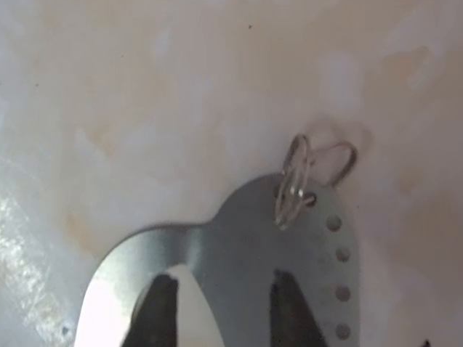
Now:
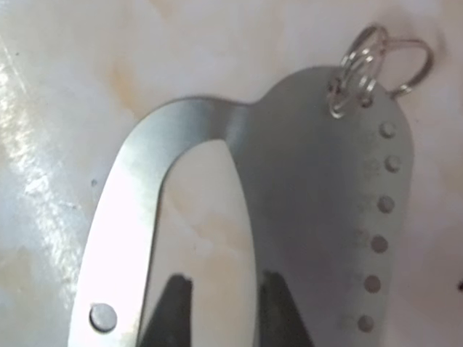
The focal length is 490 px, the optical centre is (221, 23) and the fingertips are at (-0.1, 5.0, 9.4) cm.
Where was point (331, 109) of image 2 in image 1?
[277, 218]
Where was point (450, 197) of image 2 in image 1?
[397, 270]
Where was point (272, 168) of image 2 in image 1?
[234, 281]
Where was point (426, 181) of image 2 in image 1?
[374, 261]
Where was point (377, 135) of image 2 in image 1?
[325, 229]
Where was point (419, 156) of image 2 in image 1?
[364, 239]
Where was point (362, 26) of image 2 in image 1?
[292, 136]
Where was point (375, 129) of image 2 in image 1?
[322, 224]
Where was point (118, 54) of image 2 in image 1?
[69, 199]
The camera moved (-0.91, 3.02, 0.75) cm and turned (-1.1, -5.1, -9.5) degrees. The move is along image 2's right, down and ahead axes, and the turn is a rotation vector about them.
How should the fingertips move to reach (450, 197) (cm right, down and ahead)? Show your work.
Same point in image 1: (397, 270)
Lens distortion: small
Without the rotation = (397, 270) rotated by (1.1, 5.1, 9.5) degrees = (402, 296)
Disparity in y = 296 - 197 = 99 px
Pixels from centre = 296 - 23 = 273 px
Depth = (focal length * move down - pixels from centre * move ahead) / disparity = (490 * 3.02 - 273 * 0.75) / 99 = (1479.8 - 204.75) / 99 = 1275.05 / 99 = 12.9 cm
Right of the camera ≈ 6.0 cm
Down from the camera ≈ 4.3 cm
From the fingertips = (right, down, depth) - fingertips = (6.0, 4.3, 12.9) - (-0.1, 5.0, 9.4) = (6.1, -0.7, 3.5) cm
Between the fingers? no
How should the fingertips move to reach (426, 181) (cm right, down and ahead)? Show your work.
Same point in image 1: (374, 261)
Lens distortion: small
Without the rotation = (374, 261) rotated by (1.1, 5.1, 9.5) degrees = (379, 282)
Disparity in y = 282 - 181 = 101 px
Pixels from centre = 282 - 23 = 259 px
Depth = (focal length * move down - pixels from centre * move ahead) / disparity = (490 * 3.02 - 259 * 0.75) / 101 = (1479.8 - 194.25) / 101 = 1285.55 / 101 = 12.7 cm
Right of the camera ≈ 5.4 cm
Down from the camera ≈ 3.9 cm
From the fingertips = (right, down, depth) - fingertips = (5.4, 3.9, 12.7) - (-0.1, 5.0, 9.4) = (5.5, -1.1, 3.3) cm
Between the fingers? no
